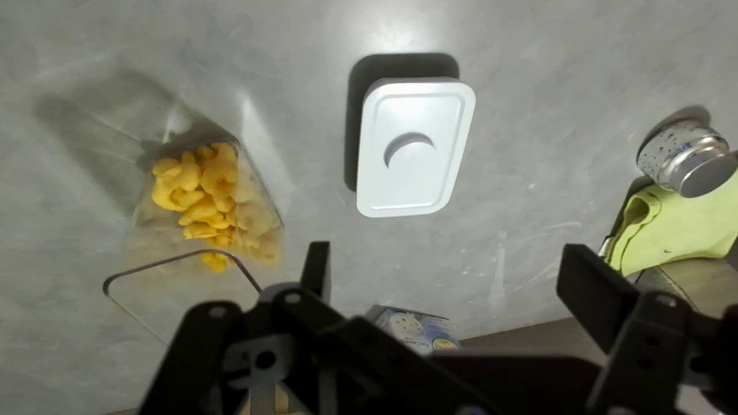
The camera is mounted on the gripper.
At what distance from the camera does the spot at x=171, y=303 appear? A rough figure will do.
Approx. 22 inches.
Depth to the spot at x=673, y=286, please. A rough figure will do.
Approx. 26 inches.
Of the two, the spot at x=100, y=183 and the spot at x=484, y=195, which is closest to the camera?
The spot at x=100, y=183.
Check whether the spot at x=604, y=248 lies at a greater depth than the spot at x=608, y=178.
Yes.
Estimate, in the real 3D scene, the distance from the spot at x=604, y=248 to the spot at x=171, y=303. A rough figure will do.
Approx. 25 inches.
What distance separates the spot at x=145, y=109 from the camera? A rough figure will do.
Approx. 15 inches.
